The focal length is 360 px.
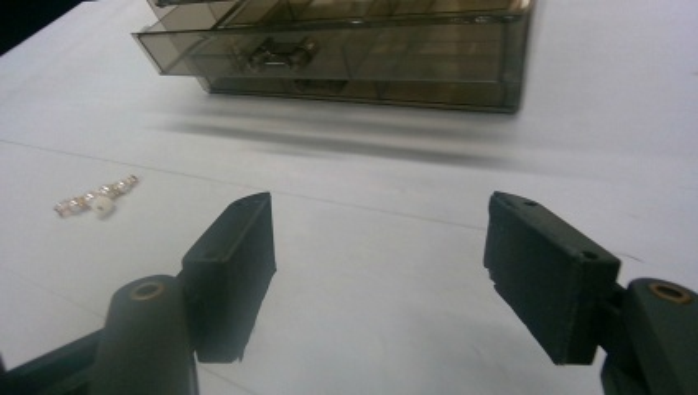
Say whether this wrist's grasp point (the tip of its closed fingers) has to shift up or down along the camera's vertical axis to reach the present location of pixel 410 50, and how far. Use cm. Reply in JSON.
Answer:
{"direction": "up", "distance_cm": 7.6}

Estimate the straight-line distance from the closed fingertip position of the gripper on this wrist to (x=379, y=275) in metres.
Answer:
0.052

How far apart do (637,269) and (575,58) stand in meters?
0.136

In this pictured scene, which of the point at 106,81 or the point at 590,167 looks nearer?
the point at 590,167

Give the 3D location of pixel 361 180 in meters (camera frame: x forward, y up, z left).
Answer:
(0.193, 0.009, -0.007)

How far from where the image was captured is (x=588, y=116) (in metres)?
0.181

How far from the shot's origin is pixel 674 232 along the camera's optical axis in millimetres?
136

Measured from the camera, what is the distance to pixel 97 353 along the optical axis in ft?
0.175

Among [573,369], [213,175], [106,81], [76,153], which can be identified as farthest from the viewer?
[106,81]

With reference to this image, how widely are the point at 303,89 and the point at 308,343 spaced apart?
16.5cm

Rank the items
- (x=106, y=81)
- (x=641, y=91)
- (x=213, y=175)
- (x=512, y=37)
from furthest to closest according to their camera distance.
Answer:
(x=106, y=81), (x=213, y=175), (x=641, y=91), (x=512, y=37)

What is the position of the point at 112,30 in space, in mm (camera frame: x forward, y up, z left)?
(462, 217, 307)

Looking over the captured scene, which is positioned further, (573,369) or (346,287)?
(346,287)

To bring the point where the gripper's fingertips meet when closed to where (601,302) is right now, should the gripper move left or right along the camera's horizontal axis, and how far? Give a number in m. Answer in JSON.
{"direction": "right", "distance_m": 0.037}

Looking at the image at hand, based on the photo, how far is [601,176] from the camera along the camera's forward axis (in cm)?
15.9

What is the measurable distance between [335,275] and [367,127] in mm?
98

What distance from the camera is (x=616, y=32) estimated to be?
215 mm

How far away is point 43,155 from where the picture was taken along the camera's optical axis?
30.0 cm

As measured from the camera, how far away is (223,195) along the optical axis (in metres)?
0.213

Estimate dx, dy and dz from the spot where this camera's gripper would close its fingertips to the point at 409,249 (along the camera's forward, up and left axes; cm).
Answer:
(4.8, -1.7, -1.8)

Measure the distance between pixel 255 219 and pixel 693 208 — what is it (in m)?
0.167

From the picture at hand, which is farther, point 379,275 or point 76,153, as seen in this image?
point 76,153

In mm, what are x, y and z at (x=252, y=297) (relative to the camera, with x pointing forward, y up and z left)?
(83, -23, 22)

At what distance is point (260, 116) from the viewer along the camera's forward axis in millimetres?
254

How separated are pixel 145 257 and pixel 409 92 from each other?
0.176 meters

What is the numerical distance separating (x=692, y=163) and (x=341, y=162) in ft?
0.524

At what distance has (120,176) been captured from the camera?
252 millimetres
